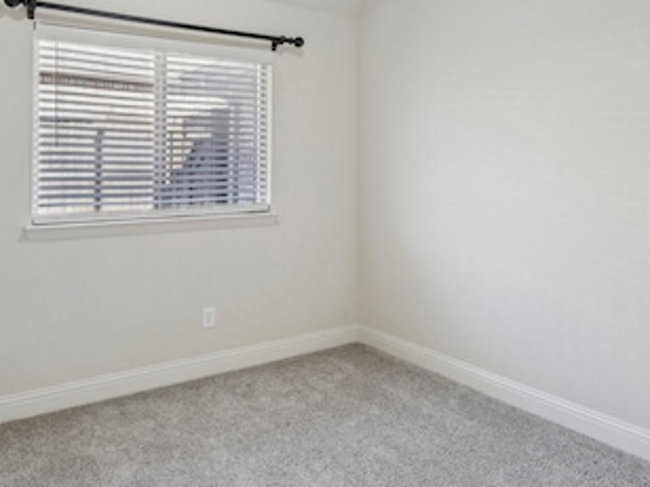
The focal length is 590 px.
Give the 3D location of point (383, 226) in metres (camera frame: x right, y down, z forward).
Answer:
(0.37, -0.14, 3.98)

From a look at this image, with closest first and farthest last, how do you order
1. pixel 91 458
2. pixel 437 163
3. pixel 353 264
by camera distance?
1. pixel 91 458
2. pixel 437 163
3. pixel 353 264

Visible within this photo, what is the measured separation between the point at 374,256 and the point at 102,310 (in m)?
1.82

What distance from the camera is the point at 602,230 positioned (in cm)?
286

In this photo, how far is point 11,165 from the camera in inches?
107

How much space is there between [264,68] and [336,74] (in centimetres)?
55

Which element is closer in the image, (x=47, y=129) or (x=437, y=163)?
(x=47, y=129)

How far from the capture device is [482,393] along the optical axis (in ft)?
11.3

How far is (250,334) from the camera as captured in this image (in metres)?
3.70

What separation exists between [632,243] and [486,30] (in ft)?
4.32

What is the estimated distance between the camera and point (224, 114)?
3472mm

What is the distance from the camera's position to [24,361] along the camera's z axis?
2873mm

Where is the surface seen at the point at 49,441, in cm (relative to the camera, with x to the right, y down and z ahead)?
(-125, 88, 268)

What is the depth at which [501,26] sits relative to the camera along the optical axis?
10.2 ft

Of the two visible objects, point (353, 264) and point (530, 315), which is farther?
point (353, 264)

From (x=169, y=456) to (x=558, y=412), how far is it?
187cm

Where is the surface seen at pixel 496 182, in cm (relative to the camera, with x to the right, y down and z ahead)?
(91, -35, 327)

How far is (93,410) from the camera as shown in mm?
3016

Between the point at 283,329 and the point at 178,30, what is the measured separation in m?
1.97

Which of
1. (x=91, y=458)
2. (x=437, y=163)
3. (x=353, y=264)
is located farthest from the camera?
(x=353, y=264)

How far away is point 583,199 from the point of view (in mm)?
2911

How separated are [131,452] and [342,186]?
7.08 feet

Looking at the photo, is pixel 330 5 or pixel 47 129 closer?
pixel 47 129
